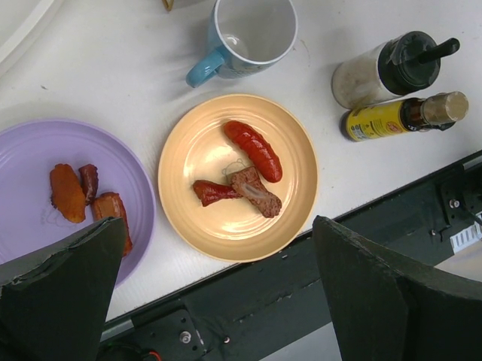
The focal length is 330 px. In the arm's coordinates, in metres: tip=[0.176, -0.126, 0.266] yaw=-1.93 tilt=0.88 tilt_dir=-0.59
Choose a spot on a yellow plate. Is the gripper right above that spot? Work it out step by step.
Yellow plate: pixel (226, 229)
Going straight down, the gripper lands at: (166, 195)
Error right in the image ≈ 0.073 m
Error up in the image ≈ -0.044 m
Image right, in the arm's axes = (cos(yaw), sin(yaw)) = (cos(-1.93), sin(-1.93)) = (-0.352, -0.936)
Image up, in the arm's axes = (-sin(yaw), cos(yaw)) = (0.936, -0.352)
Move = error right × image right + error up × image up = 0.073 × (-0.352, -0.936) + (-0.044) × (0.936, -0.352) = (-0.067, -0.053) m
New position = tip + move = (0.176, -0.126) + (-0.067, -0.053) = (0.109, -0.179) m
Distance to move = √((-0.067)² + (-0.053)²) = 0.085 m
Lined up (within 0.02 m)? 0.085 ≥ 0.02, so no
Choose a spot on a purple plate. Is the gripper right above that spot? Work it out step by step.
Purple plate: pixel (6, 222)
Going straight down, the gripper lands at: (166, 195)
Error right in the image ≈ -0.167 m
Error up in the image ≈ -0.027 m
Image right, in the arm's axes = (cos(yaw), sin(yaw)) = (cos(-1.93), sin(-1.93)) = (-0.352, -0.936)
Image up, in the arm's axes = (-sin(yaw), cos(yaw)) = (0.936, -0.352)
Move = error right × image right + error up × image up = -0.167 × (-0.352, -0.936) + (-0.027) × (0.936, -0.352) = (0.034, 0.166) m
New position = tip + move = (0.176, -0.126) + (0.034, 0.166) = (0.210, 0.040) m
Distance to move = √(0.034² + 0.166²) = 0.169 m
Lined up (within 0.02 m)? 0.169 ≥ 0.02, so no
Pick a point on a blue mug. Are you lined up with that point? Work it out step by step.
Blue mug: pixel (252, 30)
Going straight down, the gripper lands at: (166, 195)
Error right in the image ≈ 0.096 m
Error up in the image ≈ 0.186 m
Image right, in the arm's axes = (cos(yaw), sin(yaw)) = (cos(-1.93), sin(-1.93)) = (-0.352, -0.936)
Image up, in the arm's axes = (-sin(yaw), cos(yaw)) = (0.936, -0.352)
Move = error right × image right + error up × image up = 0.096 × (-0.352, -0.936) + 0.186 × (0.936, -0.352) = (0.140, -0.155) m
New position = tip + move = (0.176, -0.126) + (0.140, -0.155) = (0.316, -0.281) m
Distance to move = √(0.140² + (-0.155)²) = 0.209 m
Lined up (within 0.02 m)? 0.209 ≥ 0.02, so no
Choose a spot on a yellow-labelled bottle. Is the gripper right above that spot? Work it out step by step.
Yellow-labelled bottle: pixel (414, 114)
Going straight down, the gripper lands at: (166, 195)
Error right in the image ≈ 0.244 m
Error up in the image ≈ 0.085 m
Image right, in the arm's axes = (cos(yaw), sin(yaw)) = (cos(-1.93), sin(-1.93)) = (-0.352, -0.936)
Image up, in the arm's axes = (-sin(yaw), cos(yaw)) = (0.936, -0.352)
Move = error right × image right + error up × image up = 0.244 × (-0.352, -0.936) + 0.085 × (0.936, -0.352) = (-0.006, -0.258) m
New position = tip + move = (0.176, -0.126) + (-0.006, -0.258) = (0.170, -0.384) m
Distance to move = √((-0.006)² + (-0.258)²) = 0.258 m
Lined up (within 0.02 m)? 0.258 ≥ 0.02, so no
